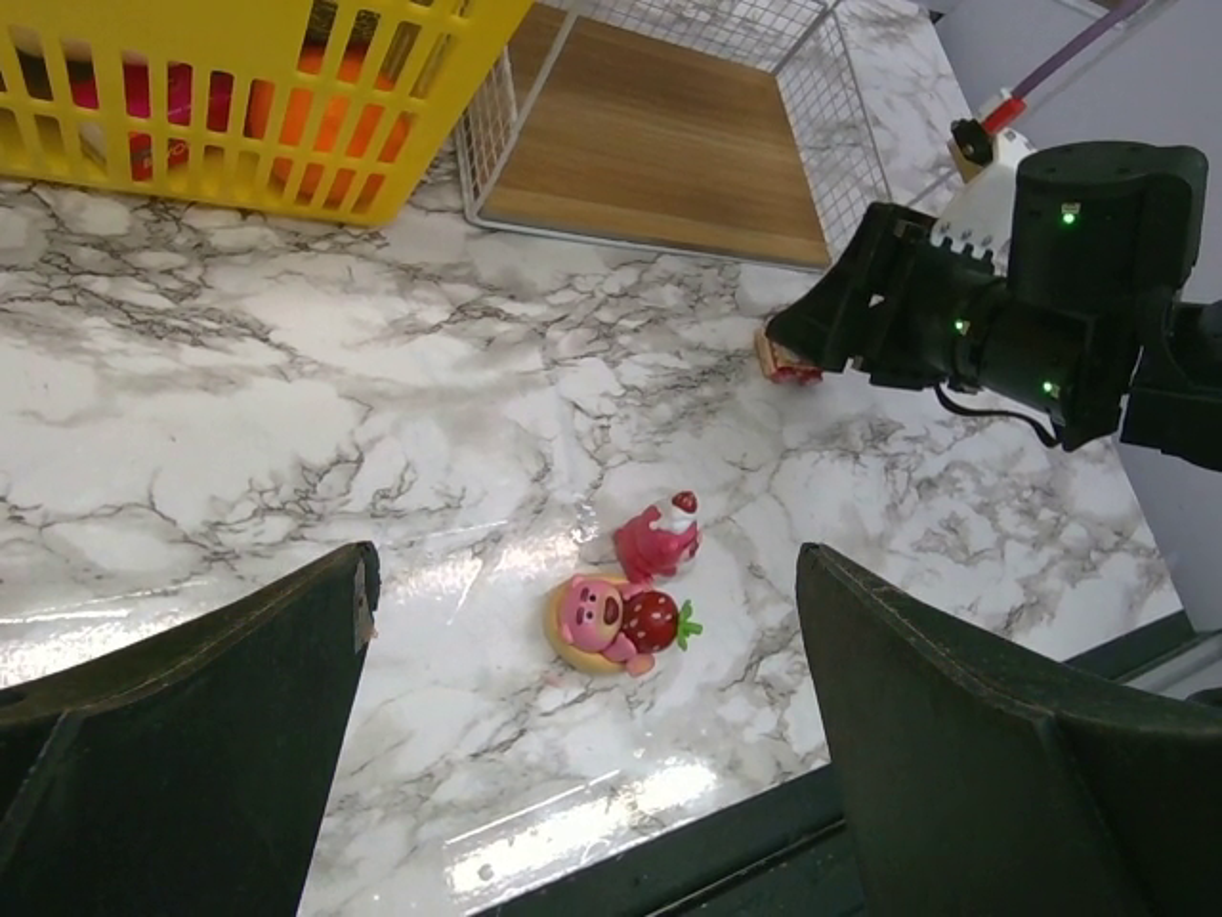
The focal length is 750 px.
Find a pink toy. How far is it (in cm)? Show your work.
Location: (655, 543)
Endpoints: (647, 508), (678, 570)
Size in the image = √((678 − 647)² + (570 − 508)²) = 69 px
Real size ≈ 3.9 cm
Distance from the camera = focal length × real size / size in the image = 750 × 3.9 / 69 = 42.4 cm
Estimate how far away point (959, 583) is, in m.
0.561
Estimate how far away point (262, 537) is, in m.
0.349
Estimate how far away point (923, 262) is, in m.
0.415
